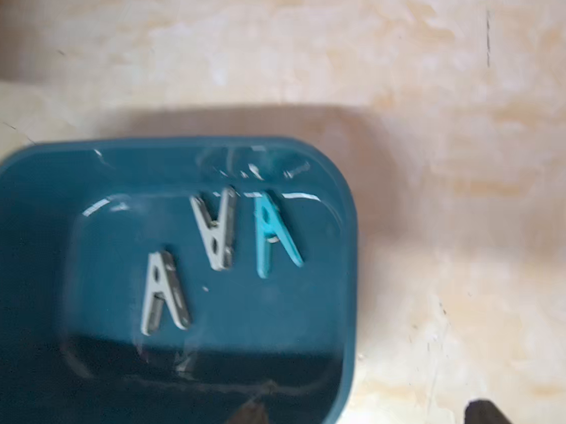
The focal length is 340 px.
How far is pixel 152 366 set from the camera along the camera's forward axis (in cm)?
27.0

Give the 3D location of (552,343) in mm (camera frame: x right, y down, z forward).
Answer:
(178, 81, 186)

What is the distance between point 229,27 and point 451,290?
0.270 meters

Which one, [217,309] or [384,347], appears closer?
[384,347]

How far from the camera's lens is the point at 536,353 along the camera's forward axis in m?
0.188

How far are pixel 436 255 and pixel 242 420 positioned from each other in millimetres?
182

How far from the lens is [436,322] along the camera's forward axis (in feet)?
0.695

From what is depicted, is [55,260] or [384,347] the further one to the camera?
[55,260]

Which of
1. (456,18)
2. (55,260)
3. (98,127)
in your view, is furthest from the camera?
(98,127)

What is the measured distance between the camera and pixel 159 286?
0.271 meters

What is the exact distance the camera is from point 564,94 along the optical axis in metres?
0.214

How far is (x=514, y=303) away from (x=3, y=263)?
13.23 inches

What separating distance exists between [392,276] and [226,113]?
0.596ft

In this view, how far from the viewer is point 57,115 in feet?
1.158

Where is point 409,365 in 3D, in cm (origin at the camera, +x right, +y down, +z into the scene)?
(8.7, 9.9, 21.3)

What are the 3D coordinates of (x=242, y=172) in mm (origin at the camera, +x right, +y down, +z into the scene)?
(-25, -25, 254)

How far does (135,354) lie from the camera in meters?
0.277

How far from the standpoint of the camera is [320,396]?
0.219 metres

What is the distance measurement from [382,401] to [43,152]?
26.6 centimetres

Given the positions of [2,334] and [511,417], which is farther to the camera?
[2,334]

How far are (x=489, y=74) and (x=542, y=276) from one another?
5.69 inches

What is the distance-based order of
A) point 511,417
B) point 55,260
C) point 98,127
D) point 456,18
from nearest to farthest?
point 511,417, point 456,18, point 55,260, point 98,127

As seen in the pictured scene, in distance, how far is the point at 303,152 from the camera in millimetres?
202
